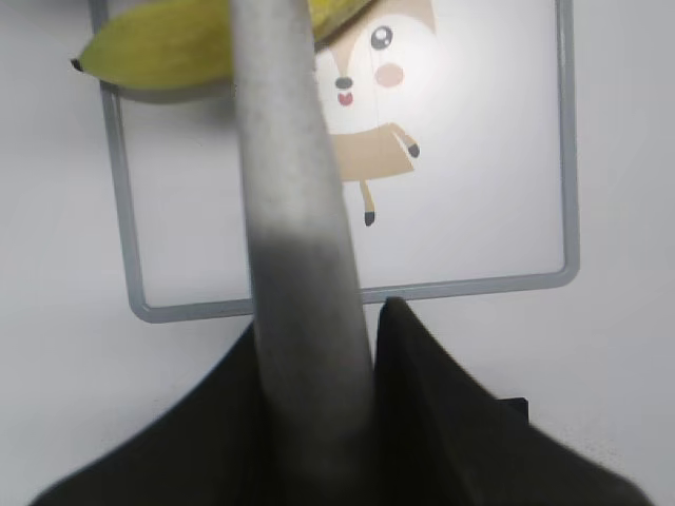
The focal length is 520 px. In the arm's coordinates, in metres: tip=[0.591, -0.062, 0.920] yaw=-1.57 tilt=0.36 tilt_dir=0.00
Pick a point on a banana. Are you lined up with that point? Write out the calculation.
Banana: at (167, 44)
Spot straight below the gripper: (334, 342)
Offset right in the picture ≈ -0.067 m
Offset up in the picture ≈ 0.097 m
Picture right, in the arm's axes = (cos(yaw), sin(yaw)) = (cos(-1.57), sin(-1.57)) = (0.001, -1.000)
Picture up, in the arm's axes = (-sin(yaw), cos(yaw)) = (1.000, 0.001)
Move = offset right × picture right + offset up × picture up = -0.067 × (0.001, -1.000) + 0.097 × (1.000, 0.001) = (0.097, 0.067) m
Goal = tip + move = (0.591, -0.062) + (0.097, 0.067) = (0.688, 0.005) m
Distance to move = √(0.097² + 0.067²) = 0.118 m
Lined up (within 0.02 m)? 0.118 ≥ 0.02, so no
